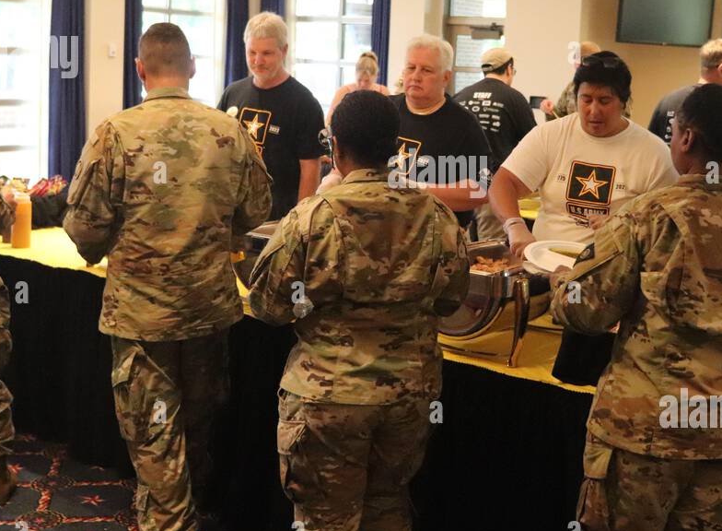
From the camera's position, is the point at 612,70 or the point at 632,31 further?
the point at 632,31

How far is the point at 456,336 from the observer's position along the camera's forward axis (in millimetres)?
2700

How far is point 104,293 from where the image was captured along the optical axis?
287cm

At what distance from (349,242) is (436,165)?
146 cm

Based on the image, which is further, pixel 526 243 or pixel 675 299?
pixel 526 243

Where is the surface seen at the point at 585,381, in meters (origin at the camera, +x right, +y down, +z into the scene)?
(0.51, 0.26, 2.30)

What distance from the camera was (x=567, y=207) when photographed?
9.81ft

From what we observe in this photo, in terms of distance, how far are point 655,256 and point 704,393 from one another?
0.89 feet

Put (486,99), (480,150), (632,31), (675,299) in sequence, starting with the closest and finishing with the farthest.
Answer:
(675,299) → (480,150) → (486,99) → (632,31)

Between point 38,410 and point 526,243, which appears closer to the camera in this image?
point 526,243

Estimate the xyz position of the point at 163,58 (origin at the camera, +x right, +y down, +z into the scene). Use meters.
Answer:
(-0.53, -0.56, 2.79)

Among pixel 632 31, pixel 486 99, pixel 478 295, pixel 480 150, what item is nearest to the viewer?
pixel 478 295

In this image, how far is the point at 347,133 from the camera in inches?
86.5

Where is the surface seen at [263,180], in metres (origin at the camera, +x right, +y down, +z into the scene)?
(-0.27, -0.24, 2.91)

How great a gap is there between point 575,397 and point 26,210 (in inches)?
96.9

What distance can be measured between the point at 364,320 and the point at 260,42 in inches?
72.3

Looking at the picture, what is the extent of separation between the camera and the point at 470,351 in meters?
2.73

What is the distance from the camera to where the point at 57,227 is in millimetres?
4449

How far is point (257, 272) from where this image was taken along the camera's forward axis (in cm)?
228

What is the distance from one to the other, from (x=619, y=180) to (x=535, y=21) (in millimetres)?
5883

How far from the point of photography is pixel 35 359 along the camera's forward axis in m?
4.06

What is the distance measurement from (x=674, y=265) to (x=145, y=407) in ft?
5.17

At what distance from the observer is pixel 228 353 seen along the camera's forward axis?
10.5ft
